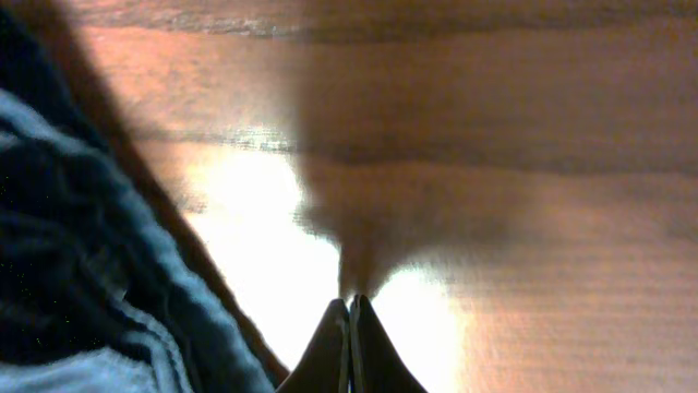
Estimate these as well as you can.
Q1. From where the camera sits, does the spot at pixel 312,301 lie nearer than the spot at pixel 576,52?
Options: Yes | No
A1. No

Q2. What is the distance between the camera and the spot at pixel 555,15?
Options: 3.8 inches | 1.7 inches | 1.2 inches | 2.6 inches
A2. 2.6 inches

Q3. Give the depth of the spot at pixel 627,205 relative to the camera.
Options: 4.8 inches | 11.3 inches | 3.1 inches | 7.4 inches
A3. 3.1 inches

Q4. Tell me the distance between the camera and the spot at pixel 519,166.
Options: 0.7 inches | 1.4 inches | 3.1 inches | 6.6 inches
A4. 3.1 inches

Q5. Depth of the spot at pixel 65,222 from the viewer?
Options: 3.8 inches | 2.6 inches | 5.7 inches
A5. 3.8 inches

Q6. Distance of the spot at pixel 444,197 from the lens?
Options: 3.3 inches | 4.9 inches | 7.3 inches
A6. 3.3 inches

Q7. Now find how far the spot at pixel 65,222 is from the spot at pixel 312,301.
Options: 4.7 inches | 2.8 inches | 1.7 inches | 7.7 inches
A7. 2.8 inches

Q8. The spot at pixel 444,197 and the spot at pixel 519,166: distance (inches)?
A8. 0.7 inches

